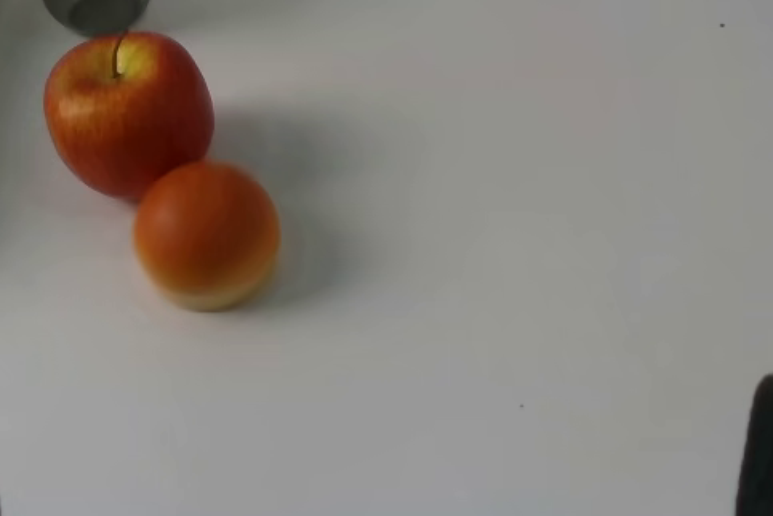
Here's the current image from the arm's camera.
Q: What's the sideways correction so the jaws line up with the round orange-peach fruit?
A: 5.6 cm left.
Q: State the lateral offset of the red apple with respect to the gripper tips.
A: 9.4 cm left.
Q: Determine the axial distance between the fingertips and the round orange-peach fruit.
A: ~26.7 cm.
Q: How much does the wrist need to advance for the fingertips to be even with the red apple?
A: ~31.1 cm.
